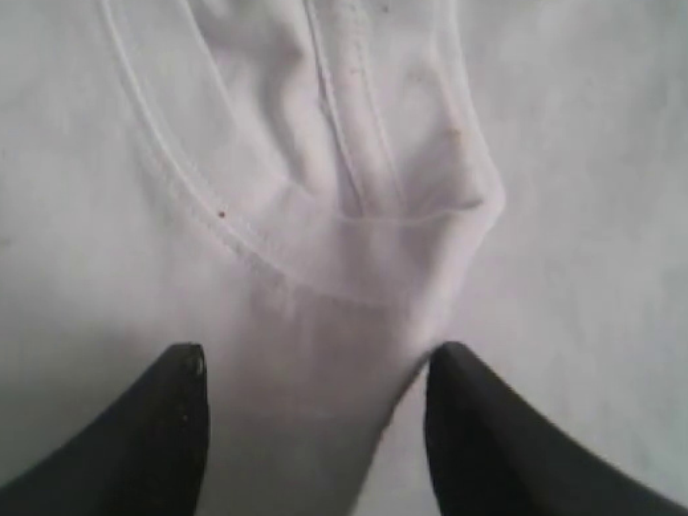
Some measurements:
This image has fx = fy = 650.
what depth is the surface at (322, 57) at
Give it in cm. 13.3 centimeters
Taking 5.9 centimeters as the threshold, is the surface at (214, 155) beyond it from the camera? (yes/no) yes
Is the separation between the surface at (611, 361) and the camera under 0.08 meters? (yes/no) no
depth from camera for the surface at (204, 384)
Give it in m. 0.115 meters
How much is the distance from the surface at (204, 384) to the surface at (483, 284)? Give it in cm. 6.3 centimeters
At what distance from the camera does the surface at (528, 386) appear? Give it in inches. 5.5 inches
